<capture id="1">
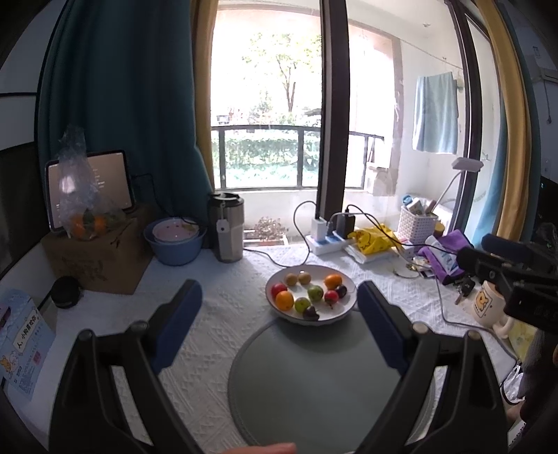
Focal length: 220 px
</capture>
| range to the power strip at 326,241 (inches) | 23.0 |
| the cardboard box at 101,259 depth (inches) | 12.5 |
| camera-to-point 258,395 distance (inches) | 8.7 |
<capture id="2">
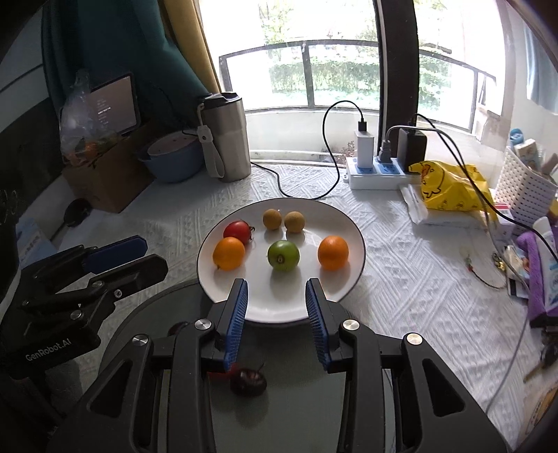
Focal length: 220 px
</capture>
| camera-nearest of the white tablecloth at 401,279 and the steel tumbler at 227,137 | white tablecloth |
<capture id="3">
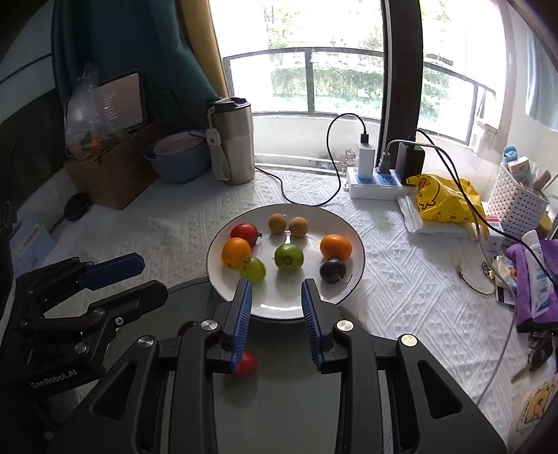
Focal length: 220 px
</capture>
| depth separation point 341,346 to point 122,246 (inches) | 9.1 |
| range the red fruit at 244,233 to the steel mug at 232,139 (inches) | 7.2 |
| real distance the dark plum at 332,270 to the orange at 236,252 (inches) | 4.2 |
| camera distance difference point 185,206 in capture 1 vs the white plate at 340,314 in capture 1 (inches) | 6.8 |
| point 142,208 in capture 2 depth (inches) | 14.9 |
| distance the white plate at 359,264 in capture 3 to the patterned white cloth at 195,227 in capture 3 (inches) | 9.8 |
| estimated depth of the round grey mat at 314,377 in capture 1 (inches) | 9.7 |
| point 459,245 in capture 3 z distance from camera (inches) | 9.4 |
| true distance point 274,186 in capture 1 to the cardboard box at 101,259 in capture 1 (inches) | 73.9 |
